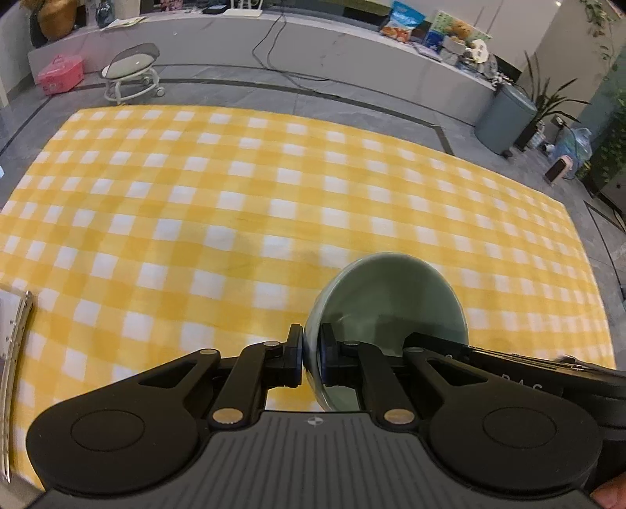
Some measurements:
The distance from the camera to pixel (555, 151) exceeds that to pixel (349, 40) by 0.41m.
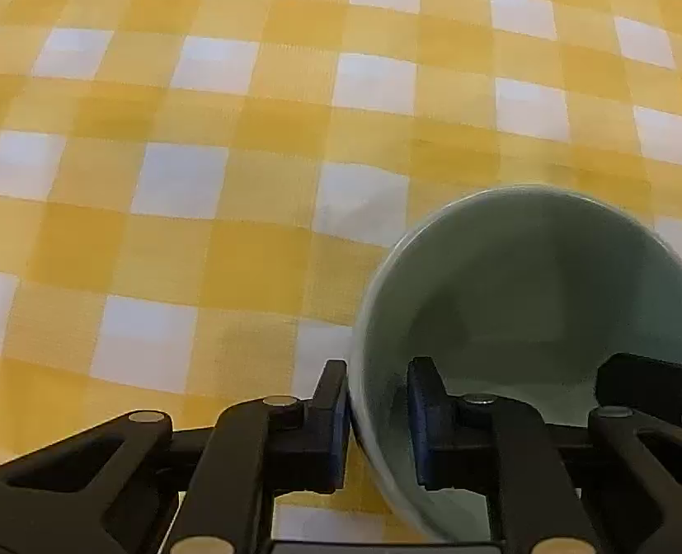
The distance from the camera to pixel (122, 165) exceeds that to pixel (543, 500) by 0.13m.
